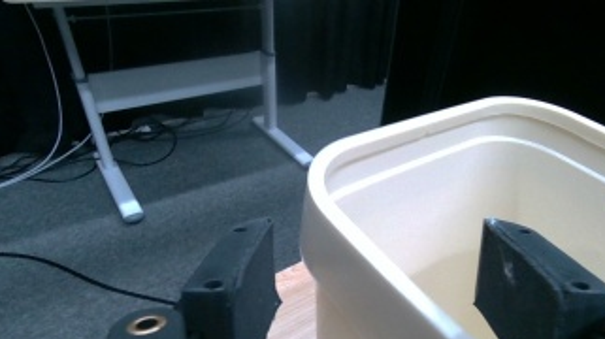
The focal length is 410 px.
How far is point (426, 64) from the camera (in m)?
1.40
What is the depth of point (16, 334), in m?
1.09
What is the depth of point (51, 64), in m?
1.50
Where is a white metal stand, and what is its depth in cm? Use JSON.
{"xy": [130, 89], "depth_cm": 157.3}
